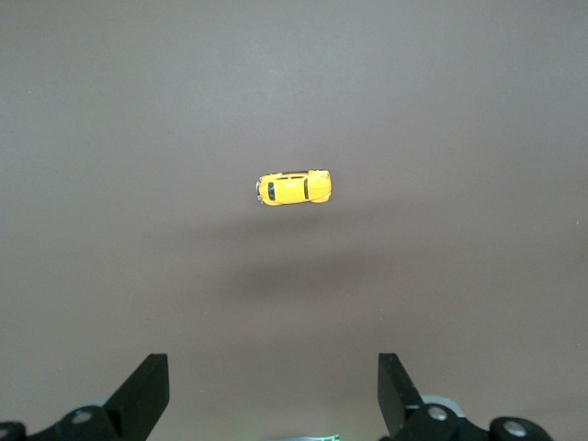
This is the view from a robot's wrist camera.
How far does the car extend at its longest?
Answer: 10.8 cm or so.
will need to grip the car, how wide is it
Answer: Just about 4.4 cm.
